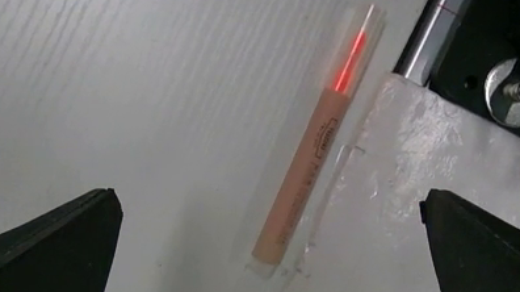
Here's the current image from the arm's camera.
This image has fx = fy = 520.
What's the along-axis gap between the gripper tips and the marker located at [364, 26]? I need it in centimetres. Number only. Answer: 9.0
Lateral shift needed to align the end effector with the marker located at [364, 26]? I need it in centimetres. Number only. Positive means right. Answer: 3.6
